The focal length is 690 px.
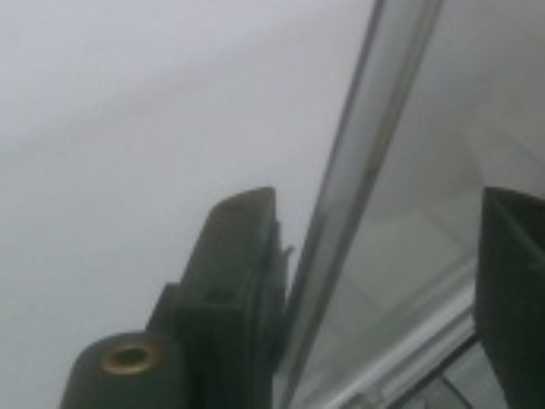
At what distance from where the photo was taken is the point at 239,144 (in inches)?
9.53

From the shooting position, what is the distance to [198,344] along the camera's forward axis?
0.247 feet

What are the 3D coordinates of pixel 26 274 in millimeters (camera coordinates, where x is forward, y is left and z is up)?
(199, 69, -20)

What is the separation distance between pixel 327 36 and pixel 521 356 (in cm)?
22.1

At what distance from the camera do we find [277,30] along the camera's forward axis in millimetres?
281

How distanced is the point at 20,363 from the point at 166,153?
83 millimetres

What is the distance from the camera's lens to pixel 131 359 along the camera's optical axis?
72 millimetres

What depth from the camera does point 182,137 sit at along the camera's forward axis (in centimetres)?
23.9

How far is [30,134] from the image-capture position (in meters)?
0.228

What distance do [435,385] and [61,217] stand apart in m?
0.120

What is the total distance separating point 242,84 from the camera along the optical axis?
0.852 feet

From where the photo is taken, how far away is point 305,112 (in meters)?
0.257

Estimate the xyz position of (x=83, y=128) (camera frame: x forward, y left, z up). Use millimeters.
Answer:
(234, 62, 25)
